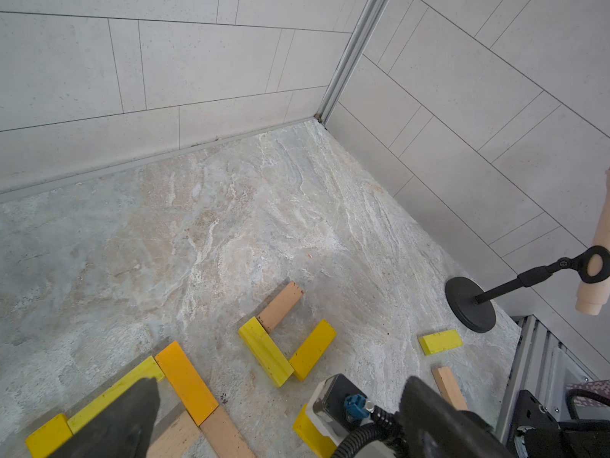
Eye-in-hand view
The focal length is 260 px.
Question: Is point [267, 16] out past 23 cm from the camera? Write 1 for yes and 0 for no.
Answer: 1

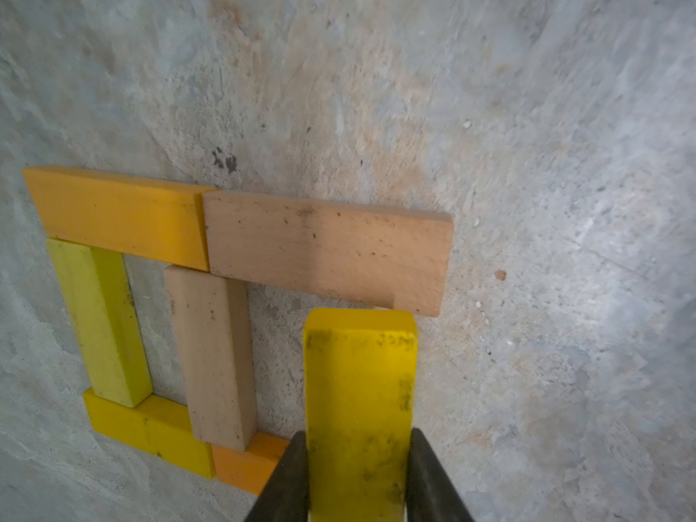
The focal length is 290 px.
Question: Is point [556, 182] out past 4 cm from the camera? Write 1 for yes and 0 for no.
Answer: 1

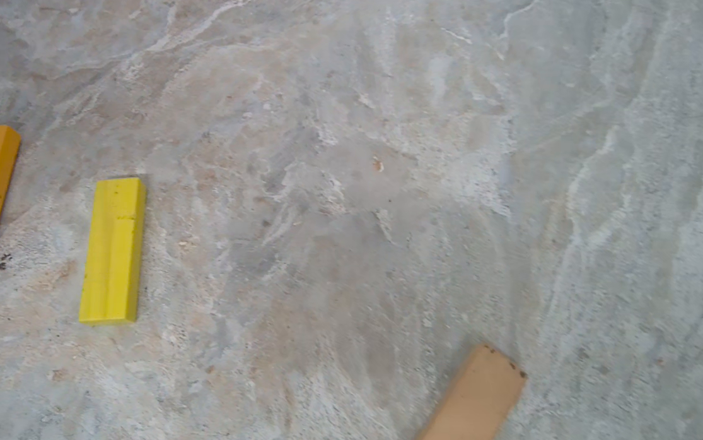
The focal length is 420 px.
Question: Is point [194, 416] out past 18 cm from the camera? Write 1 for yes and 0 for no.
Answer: 1

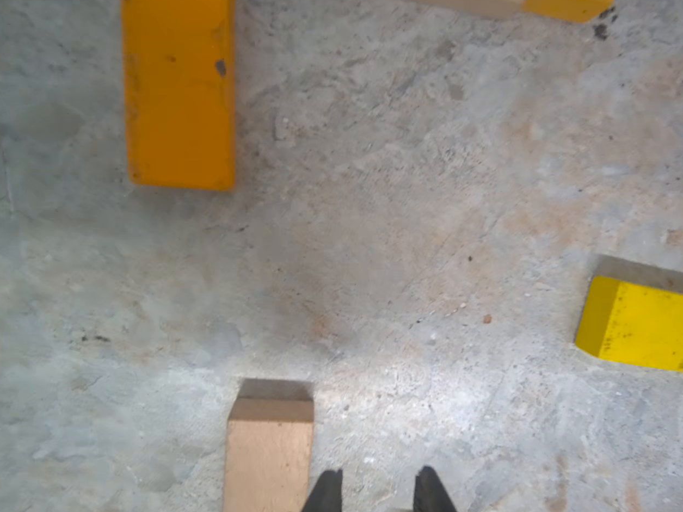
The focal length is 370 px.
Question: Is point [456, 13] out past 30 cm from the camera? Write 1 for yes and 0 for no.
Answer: 0

